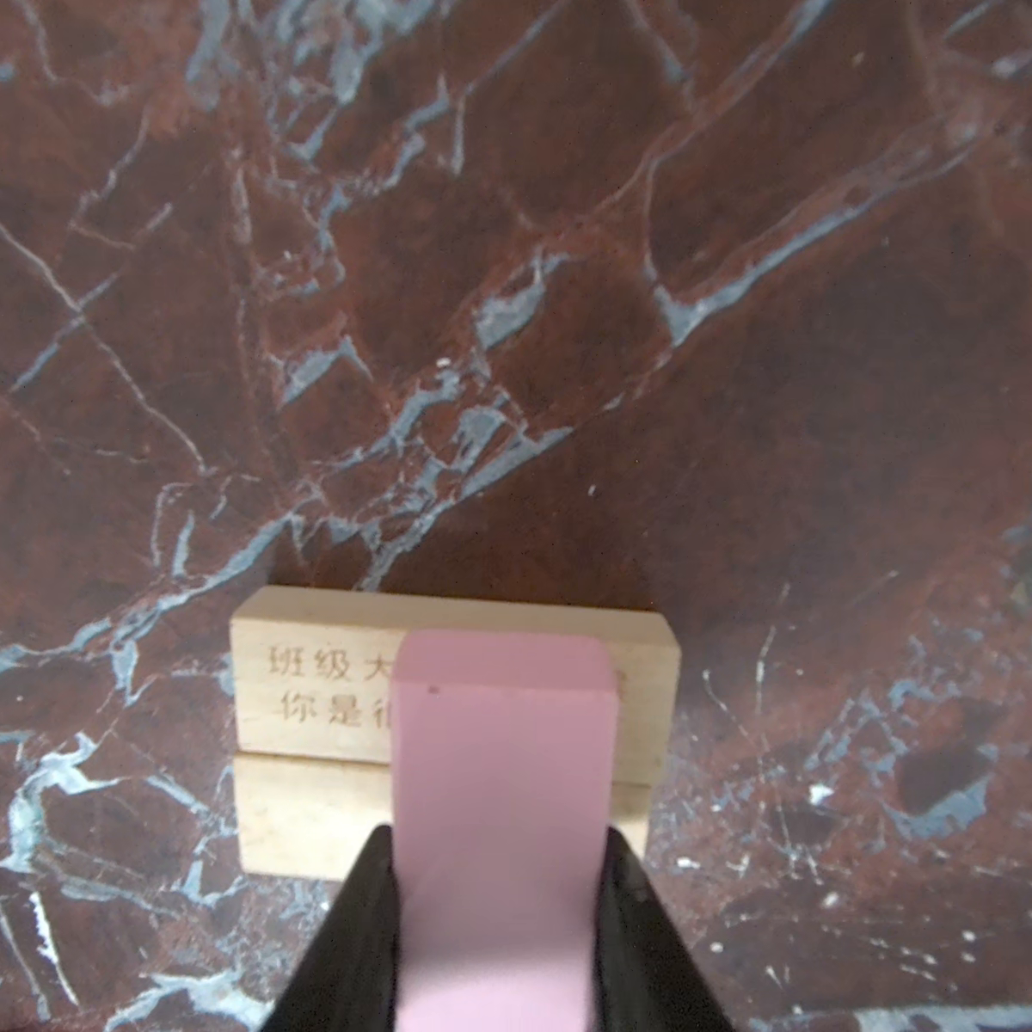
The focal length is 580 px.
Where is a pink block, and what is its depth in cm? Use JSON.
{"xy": [500, 703], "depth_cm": 7.3}
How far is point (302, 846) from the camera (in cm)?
10.9
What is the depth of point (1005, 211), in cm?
8.8
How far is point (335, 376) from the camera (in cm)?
10.1
